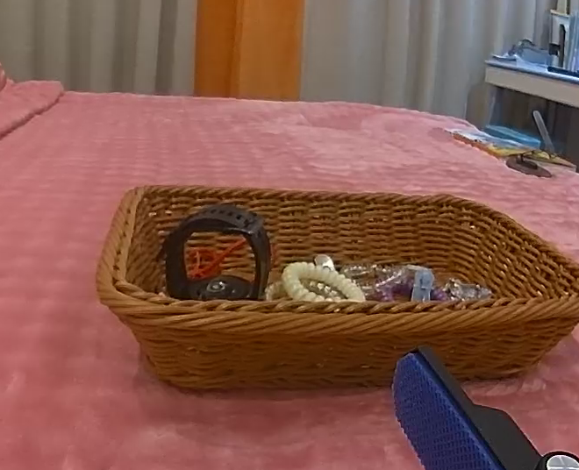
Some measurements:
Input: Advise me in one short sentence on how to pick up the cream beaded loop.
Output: Pinch it gently and lift it slowly so it doesn't snag on the items around it.
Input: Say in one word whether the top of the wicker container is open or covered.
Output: Open
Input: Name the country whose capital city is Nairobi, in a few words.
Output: Kenya
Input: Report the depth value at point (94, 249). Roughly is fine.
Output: 41 cm
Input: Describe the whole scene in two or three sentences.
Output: A brown wicker basket holding a black watch-like band, a cream beaded loop and other small trinkets sits on a pink bedspread. Behind it are pale curtains with an orange-brown panel between them, and a white desk with items on it stands at the right. A blue and black gripper tip reaches in from the lower right.
